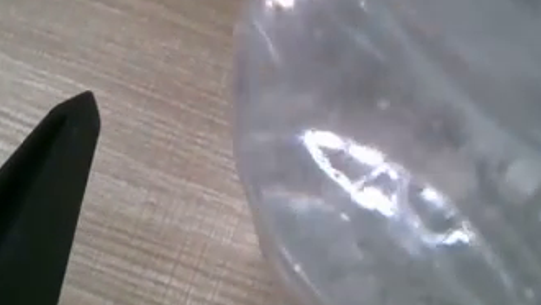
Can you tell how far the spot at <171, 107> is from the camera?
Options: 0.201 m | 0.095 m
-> 0.201 m
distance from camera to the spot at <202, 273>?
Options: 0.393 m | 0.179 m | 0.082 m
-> 0.179 m
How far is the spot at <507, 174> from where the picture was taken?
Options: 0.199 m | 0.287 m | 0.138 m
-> 0.199 m
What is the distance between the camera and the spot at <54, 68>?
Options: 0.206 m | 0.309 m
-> 0.206 m
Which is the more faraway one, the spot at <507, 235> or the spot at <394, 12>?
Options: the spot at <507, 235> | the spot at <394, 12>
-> the spot at <394, 12>
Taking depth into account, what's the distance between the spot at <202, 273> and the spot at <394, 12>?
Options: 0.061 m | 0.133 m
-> 0.133 m
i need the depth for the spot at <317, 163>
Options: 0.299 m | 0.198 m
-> 0.198 m
